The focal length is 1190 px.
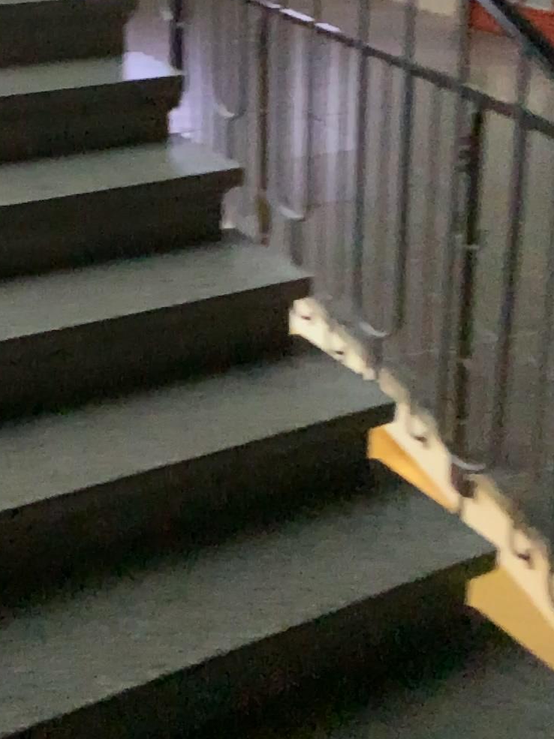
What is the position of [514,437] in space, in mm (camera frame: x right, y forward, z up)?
(539, 2803, -151)

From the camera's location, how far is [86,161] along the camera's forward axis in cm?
262

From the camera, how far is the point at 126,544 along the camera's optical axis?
7.00 feet

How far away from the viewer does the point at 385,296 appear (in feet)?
11.9

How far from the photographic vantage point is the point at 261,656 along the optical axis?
1989 mm

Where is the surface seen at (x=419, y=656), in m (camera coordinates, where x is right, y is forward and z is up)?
(0.24, 2.15, -0.49)

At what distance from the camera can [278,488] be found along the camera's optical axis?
2.29m

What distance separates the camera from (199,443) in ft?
7.06

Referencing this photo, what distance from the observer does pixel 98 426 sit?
222cm

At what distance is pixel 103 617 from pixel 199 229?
1040 millimetres

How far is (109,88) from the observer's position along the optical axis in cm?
275

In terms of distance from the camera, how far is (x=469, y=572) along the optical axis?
219 centimetres

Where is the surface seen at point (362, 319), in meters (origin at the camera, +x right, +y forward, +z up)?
(0.27, 3.83, 0.16)
